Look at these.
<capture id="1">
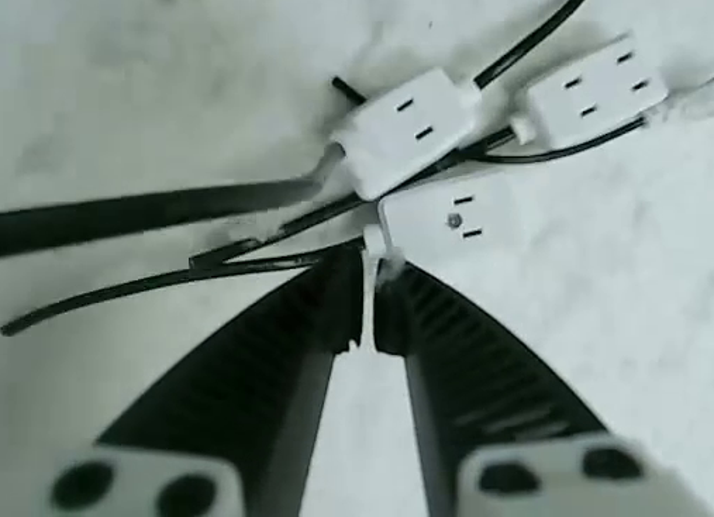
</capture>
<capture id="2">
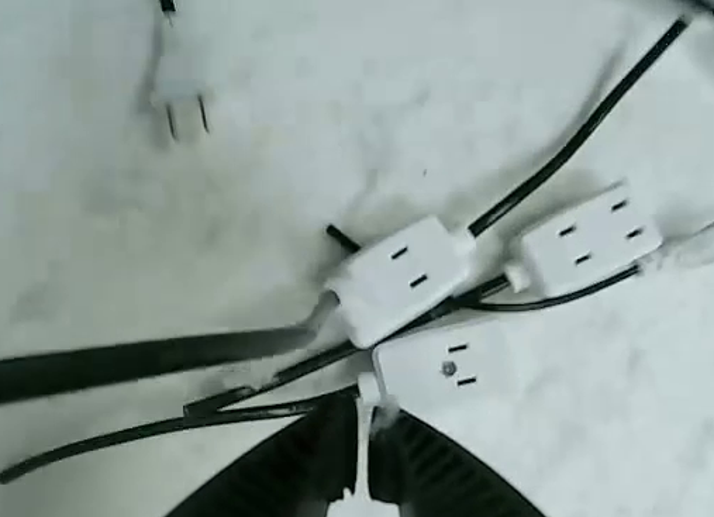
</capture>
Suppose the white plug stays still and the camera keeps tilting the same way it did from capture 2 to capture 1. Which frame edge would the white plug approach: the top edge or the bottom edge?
The top edge.

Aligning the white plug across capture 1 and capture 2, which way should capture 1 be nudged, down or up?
Down.

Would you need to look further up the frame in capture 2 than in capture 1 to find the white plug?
No.

